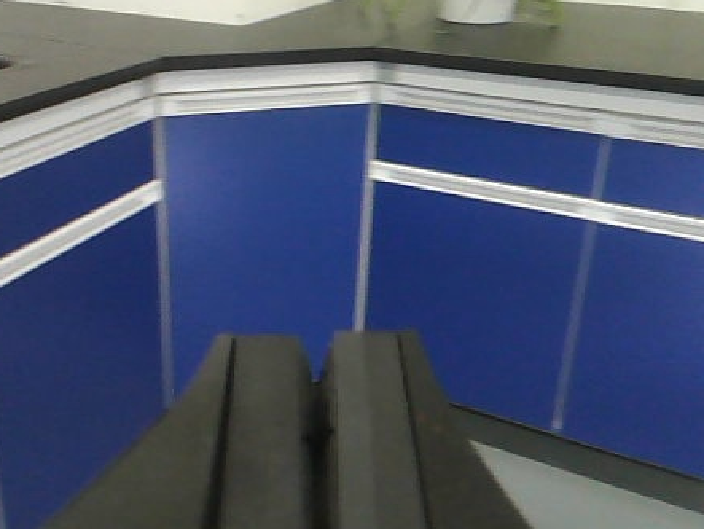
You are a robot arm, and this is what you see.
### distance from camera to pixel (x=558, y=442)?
158.5 cm

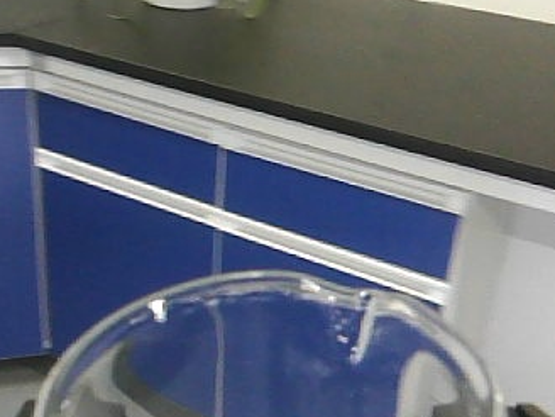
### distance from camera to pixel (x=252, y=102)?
121.5 cm

